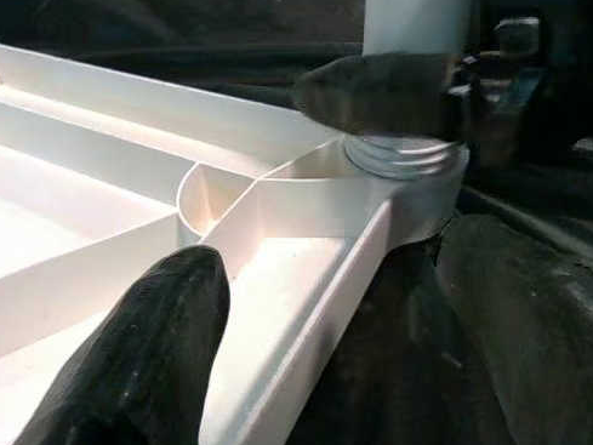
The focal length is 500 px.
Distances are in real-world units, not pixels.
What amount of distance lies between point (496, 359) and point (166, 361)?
0.05 meters

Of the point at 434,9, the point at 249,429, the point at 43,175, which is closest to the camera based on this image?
the point at 249,429

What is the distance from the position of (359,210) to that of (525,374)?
0.12 metres

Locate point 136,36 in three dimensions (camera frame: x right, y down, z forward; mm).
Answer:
(-118, -137, 355)

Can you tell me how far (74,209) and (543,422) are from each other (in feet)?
0.68

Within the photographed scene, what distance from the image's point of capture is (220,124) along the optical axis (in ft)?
0.78

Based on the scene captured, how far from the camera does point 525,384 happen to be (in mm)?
74

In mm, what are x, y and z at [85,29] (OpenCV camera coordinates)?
(-158, -144, 358)

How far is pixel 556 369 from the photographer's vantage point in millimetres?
67

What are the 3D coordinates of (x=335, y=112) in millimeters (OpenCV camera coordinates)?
(13, -36, 161)

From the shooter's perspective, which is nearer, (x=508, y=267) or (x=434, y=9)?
(x=508, y=267)

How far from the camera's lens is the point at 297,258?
0.641 ft

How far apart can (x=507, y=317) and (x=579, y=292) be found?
0.01m

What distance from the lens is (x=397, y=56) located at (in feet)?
0.48

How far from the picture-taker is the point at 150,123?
0.26 meters

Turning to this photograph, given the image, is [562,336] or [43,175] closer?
[562,336]

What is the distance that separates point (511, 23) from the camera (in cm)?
14.7

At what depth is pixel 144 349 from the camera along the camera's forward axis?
0.07 metres

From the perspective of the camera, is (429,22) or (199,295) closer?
(199,295)

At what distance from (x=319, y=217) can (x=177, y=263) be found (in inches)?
4.52

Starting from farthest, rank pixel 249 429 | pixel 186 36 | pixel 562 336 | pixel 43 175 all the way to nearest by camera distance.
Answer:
pixel 186 36 → pixel 43 175 → pixel 249 429 → pixel 562 336

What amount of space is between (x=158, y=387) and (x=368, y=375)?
0.12m

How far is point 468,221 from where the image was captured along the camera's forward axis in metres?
0.10
